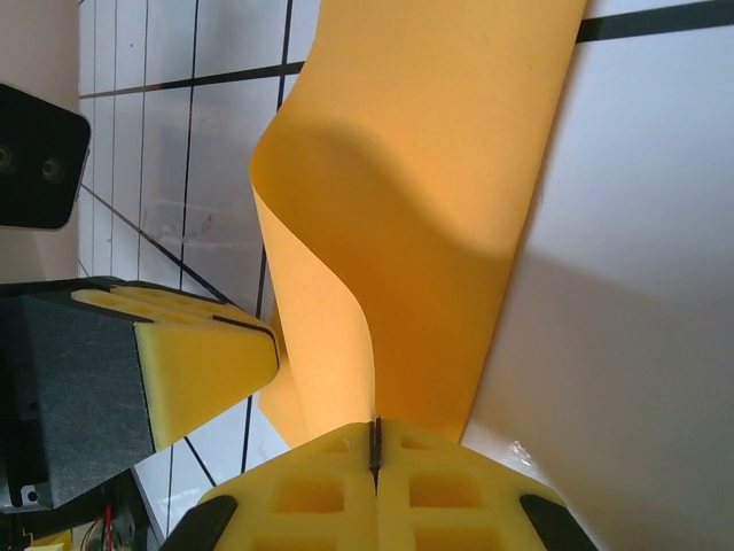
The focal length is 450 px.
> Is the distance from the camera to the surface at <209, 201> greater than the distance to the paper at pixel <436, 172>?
Yep.
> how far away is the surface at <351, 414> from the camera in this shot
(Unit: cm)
10.0cm.
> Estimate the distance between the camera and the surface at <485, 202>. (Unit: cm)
9.9cm.
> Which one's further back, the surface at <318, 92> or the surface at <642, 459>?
The surface at <318, 92>.
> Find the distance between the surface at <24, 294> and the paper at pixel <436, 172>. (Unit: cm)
11.9cm.
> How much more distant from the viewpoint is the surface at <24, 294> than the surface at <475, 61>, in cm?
2.8cm.
